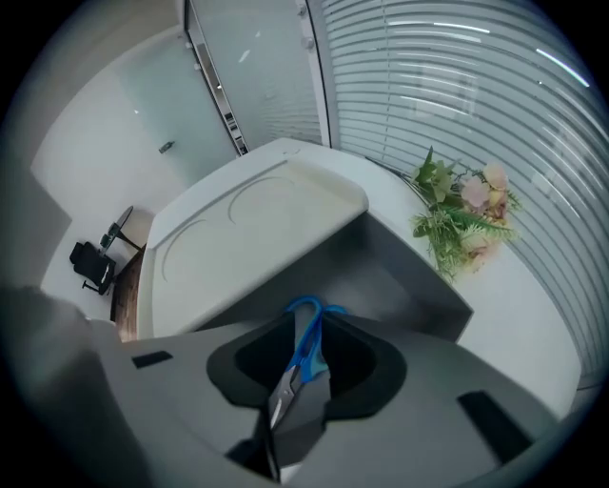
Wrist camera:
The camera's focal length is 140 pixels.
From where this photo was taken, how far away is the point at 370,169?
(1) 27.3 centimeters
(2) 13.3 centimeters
1
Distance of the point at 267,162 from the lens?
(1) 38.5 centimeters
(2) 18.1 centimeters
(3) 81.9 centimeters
1
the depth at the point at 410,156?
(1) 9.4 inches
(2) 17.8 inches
1
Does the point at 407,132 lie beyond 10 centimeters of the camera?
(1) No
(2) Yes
2
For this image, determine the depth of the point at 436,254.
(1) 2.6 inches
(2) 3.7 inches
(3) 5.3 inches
3
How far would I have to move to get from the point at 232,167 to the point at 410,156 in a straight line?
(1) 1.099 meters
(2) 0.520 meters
2
